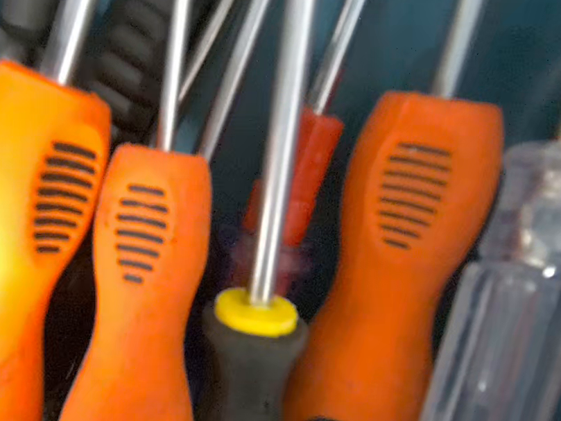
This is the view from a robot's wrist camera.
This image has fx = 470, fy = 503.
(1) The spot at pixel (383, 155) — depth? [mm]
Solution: It's 86mm away.
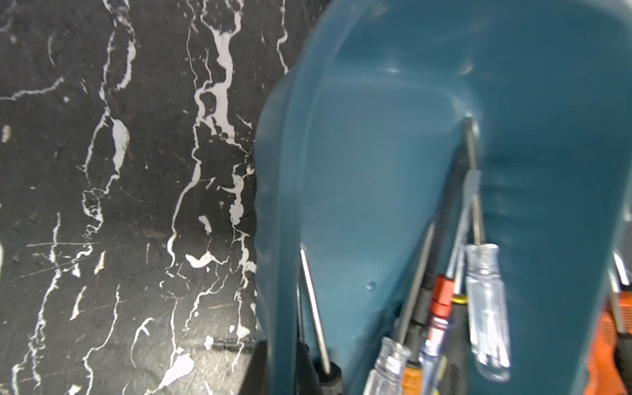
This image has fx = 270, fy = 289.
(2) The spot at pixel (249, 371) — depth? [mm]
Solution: It's 68mm away.
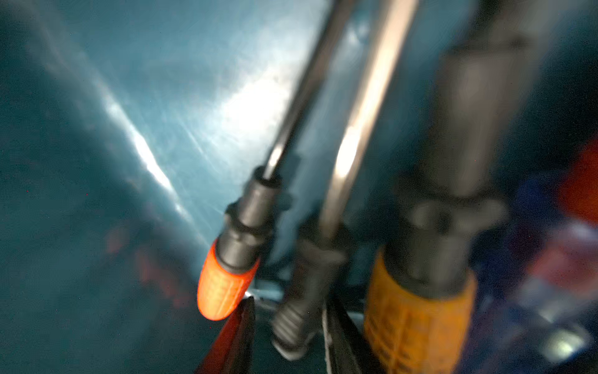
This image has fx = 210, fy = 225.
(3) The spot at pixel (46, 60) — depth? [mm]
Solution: It's 60mm away.
